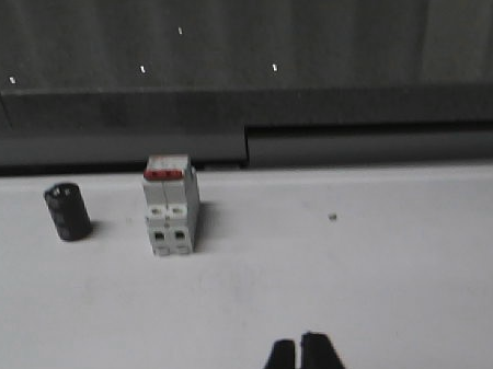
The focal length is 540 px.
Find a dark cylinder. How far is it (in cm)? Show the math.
Pixel: (64, 199)
Edge pixels: (58, 184), (77, 239)
Apparent size = √((77 - 58)² + (239 - 184)²) = 58 px
Real size ≈ 5.2 cm
Depth = focal length · real size / apparent size = 540 · 5.2 / 58 = 48.4 cm
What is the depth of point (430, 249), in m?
0.484
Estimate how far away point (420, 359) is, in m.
0.387
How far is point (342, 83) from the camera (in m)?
0.525
